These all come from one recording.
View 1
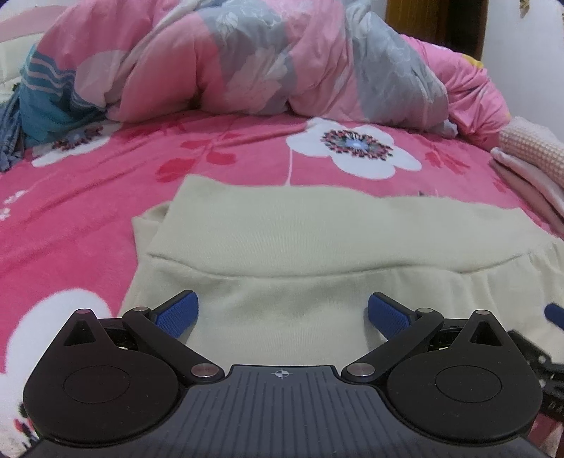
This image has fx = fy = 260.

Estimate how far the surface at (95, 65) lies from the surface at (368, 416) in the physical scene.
54.1 cm

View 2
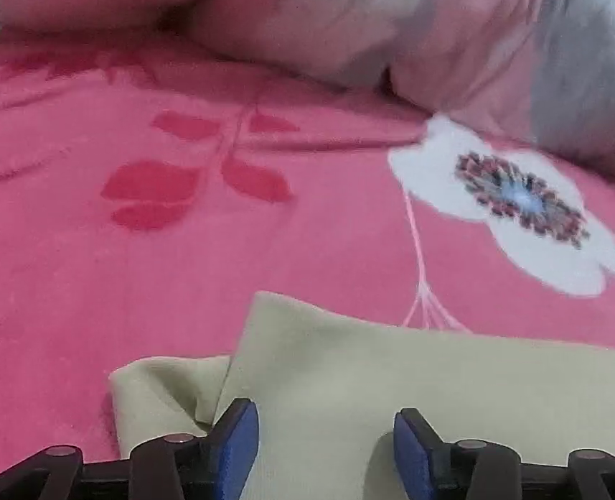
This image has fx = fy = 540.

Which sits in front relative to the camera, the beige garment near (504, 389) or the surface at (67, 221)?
The beige garment near (504, 389)

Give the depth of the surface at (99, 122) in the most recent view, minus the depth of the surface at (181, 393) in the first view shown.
25.2 cm

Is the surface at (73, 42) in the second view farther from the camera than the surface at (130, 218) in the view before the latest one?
Yes

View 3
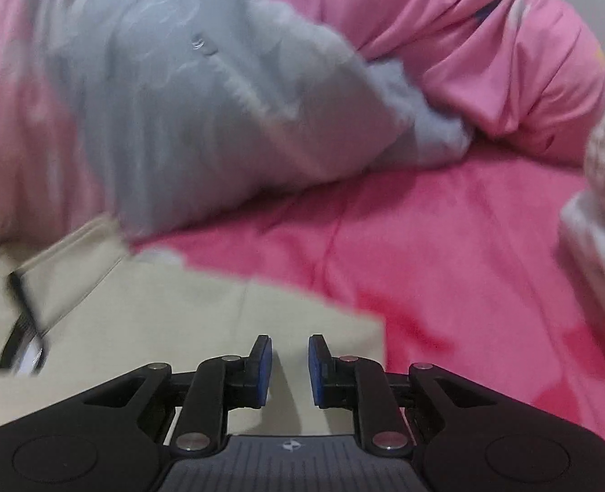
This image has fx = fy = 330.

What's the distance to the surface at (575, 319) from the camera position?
16.7 cm

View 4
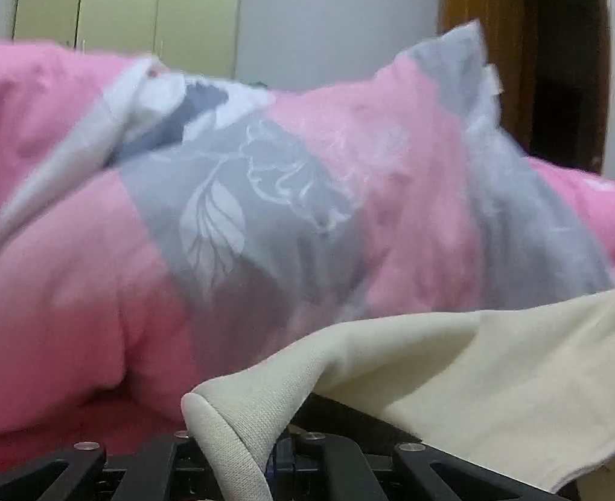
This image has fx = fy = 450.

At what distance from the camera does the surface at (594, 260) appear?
42.8 cm

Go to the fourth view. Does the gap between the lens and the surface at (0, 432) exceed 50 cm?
No

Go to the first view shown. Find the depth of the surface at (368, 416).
4.4 cm

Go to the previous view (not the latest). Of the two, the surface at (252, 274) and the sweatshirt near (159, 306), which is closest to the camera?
The sweatshirt near (159, 306)

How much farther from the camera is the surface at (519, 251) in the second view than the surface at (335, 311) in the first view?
20.3 cm

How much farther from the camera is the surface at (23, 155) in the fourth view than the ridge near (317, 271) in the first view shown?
6.2 cm

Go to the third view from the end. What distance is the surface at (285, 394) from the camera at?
14.3 cm

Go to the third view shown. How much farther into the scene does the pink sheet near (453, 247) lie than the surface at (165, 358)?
5.7 cm

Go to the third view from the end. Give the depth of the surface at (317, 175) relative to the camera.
33.9 cm

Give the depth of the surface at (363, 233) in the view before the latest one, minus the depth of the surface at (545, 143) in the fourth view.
-194.7 cm

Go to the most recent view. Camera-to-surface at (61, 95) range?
23.3 cm

